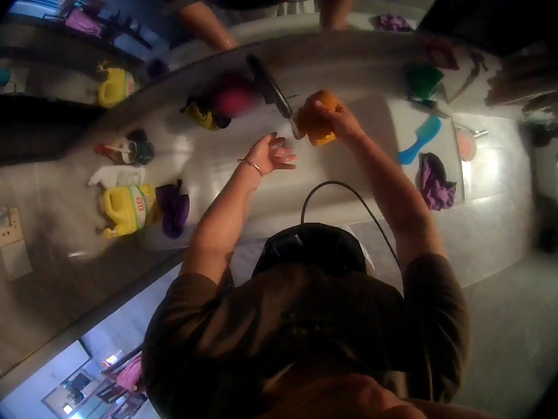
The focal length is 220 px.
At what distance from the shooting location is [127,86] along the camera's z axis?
0.478 metres

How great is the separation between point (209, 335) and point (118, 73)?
77.4cm

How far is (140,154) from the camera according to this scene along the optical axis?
582mm

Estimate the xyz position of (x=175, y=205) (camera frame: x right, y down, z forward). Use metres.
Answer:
(-0.331, -0.015, 0.632)

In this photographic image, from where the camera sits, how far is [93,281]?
46.0 centimetres

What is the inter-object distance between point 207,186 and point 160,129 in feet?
0.874

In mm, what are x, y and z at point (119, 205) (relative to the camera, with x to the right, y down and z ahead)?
(-450, -16, 485)

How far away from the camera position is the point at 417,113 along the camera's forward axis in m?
0.508

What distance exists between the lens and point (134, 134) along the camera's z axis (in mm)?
586

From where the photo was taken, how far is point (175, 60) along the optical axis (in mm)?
524

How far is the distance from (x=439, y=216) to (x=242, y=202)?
1793 millimetres

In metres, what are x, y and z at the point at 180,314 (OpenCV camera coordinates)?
(-0.116, 0.125, 0.213)

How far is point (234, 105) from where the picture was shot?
0.522 m

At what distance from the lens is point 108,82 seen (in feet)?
1.373

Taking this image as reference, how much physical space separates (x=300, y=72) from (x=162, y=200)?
0.574 metres

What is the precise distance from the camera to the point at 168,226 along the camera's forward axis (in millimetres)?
623

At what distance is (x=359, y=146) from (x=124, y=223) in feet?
2.077

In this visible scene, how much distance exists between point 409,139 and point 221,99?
546mm
